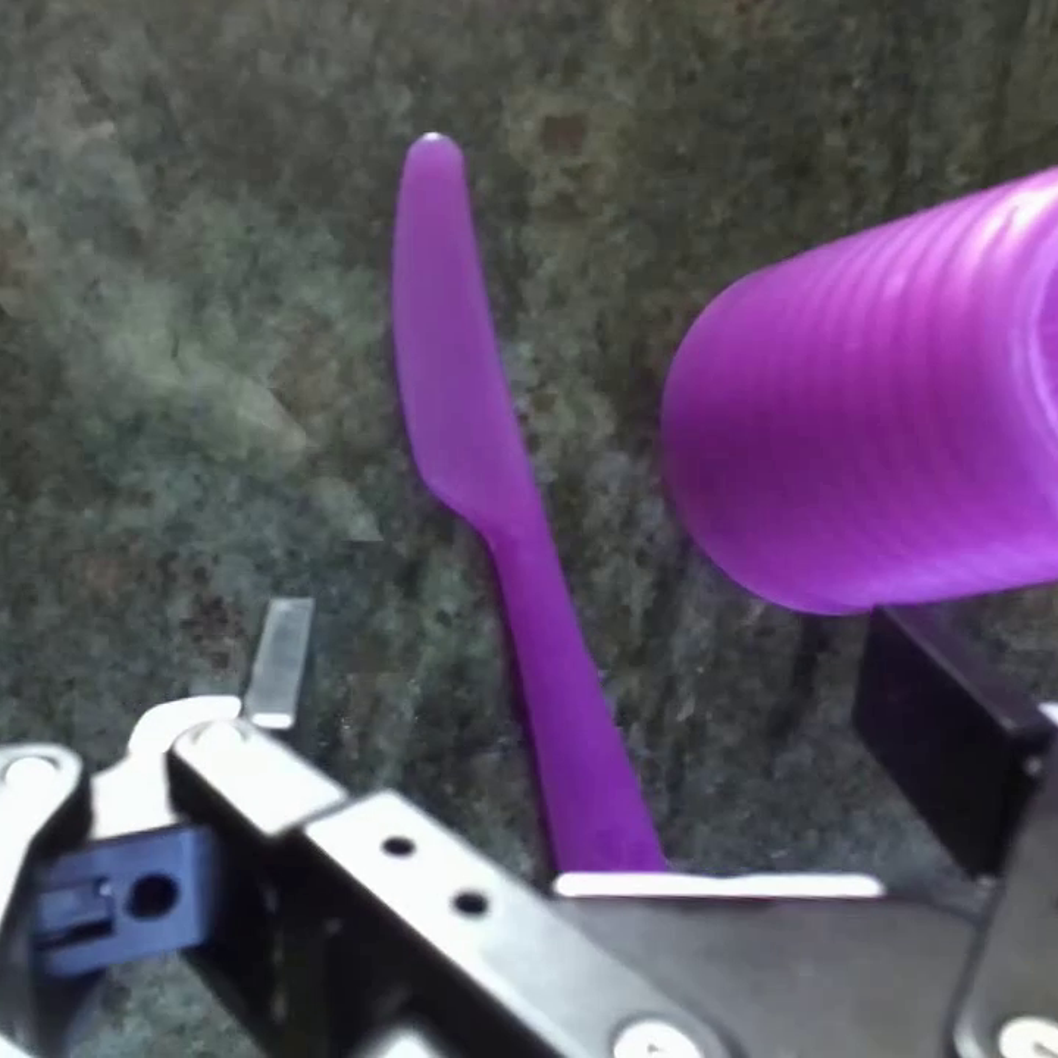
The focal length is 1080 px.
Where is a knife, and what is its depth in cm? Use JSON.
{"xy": [498, 506], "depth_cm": 21.7}
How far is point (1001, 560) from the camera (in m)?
0.16
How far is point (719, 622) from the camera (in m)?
0.22
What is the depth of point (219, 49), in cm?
21.5
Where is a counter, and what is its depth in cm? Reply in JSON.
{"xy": [53, 369], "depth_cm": 20.7}
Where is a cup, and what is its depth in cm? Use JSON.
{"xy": [964, 388], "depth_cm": 14.9}
